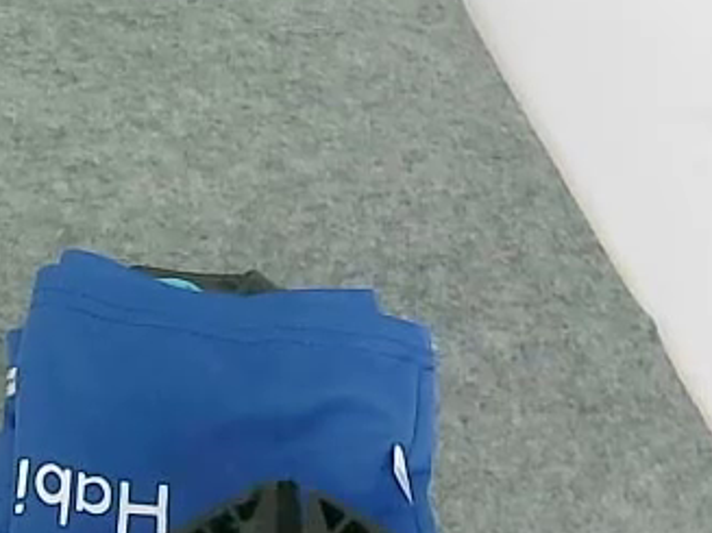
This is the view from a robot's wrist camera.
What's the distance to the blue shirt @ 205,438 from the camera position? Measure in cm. around 35.1 centimeters
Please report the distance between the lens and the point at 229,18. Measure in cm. around 58.5 centimeters
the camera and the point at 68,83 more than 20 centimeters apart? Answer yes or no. yes
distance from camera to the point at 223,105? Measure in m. around 0.540 meters
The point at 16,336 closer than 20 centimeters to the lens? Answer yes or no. no
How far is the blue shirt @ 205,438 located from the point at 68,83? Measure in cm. around 23.4 centimeters
